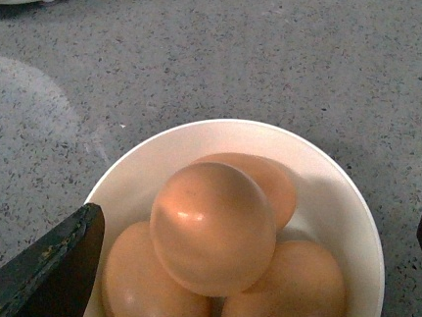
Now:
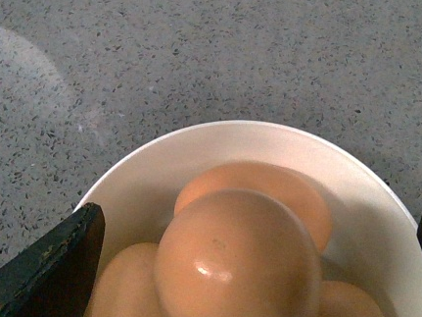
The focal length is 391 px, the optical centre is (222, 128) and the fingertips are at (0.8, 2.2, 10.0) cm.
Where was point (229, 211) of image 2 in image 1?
[201, 175]
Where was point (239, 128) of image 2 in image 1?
[220, 125]
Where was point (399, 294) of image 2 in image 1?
[351, 248]
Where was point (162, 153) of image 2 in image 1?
[155, 151]
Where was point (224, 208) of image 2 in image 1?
[198, 174]
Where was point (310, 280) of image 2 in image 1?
[264, 223]
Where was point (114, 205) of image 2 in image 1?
[117, 197]
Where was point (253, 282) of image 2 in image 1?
[218, 219]
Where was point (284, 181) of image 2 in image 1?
[256, 164]
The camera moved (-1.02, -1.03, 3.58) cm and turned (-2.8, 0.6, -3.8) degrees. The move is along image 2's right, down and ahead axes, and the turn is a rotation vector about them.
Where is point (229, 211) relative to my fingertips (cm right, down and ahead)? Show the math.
In image 1: (201, 175)
Lens distortion: small
Corrected for the turn = (201, 175) rotated by (2.8, -0.6, 3.8) degrees = (195, 154)
Disparity in y = 154 - 211 = -57 px
Pixels from centre = 154 - 128 = 26 px
Depth = (focal length * move down - pixels from centre * move ahead) / disparity = (391 * (-1.03) - 26 * 3.58) / (-57) = (-402.73 - 93.08) / (-57) = -495.81 / (-57) = 8.7 cm
Right of the camera = (x - centre x) * depth / focal length = (229 - 222) * 8.7 / 391 = 0.2 cm
Down from the camera = (y - centre y) * depth / focal length = (211 - 128) * 8.7 / 391 = 1.8 cm
From the fingertips = (right, down, depth) - fingertips = (0.2, 1.8, 8.7) - (0.8, 2.2, 10.0) = (-0.6, -0.4, -1.3) cm
Would the fingertips close on that exact spot? maybe
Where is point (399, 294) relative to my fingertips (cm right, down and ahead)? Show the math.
In image 1: (351, 248)
Lens distortion: small
Corrected for the turn = (351, 248) rotated by (2.8, -0.6, 3.8) degrees = (337, 235)
Disparity in x = 337 - 399 = -62 px
Pixels from centre = 337 - 222 = 115 px
Depth = (focal length * move right - pixels from centre * move ahead) / disparity = (391 * (-1.02) - 115 * 3.58) / (-62) = (-398.82 - 411.7) / (-62) = -810.52 / (-62) = 13.1 cm
Right of the camera = (x - centre x) * depth / focal length = (399 - 222) * 13.1 / 391 = 5.9 cm
Down from the camera = (y - centre y) * depth / focal length = (294 - 128) * 13.1 / 391 = 5.6 cm
From the fingertips = (right, down, depth) - fingertips = (5.9, 5.6, 13.1) - (0.8, 2.2, 10.0) = (5.1, 3.4, 3.1) cm
Would the fingertips close on that exact spot? no
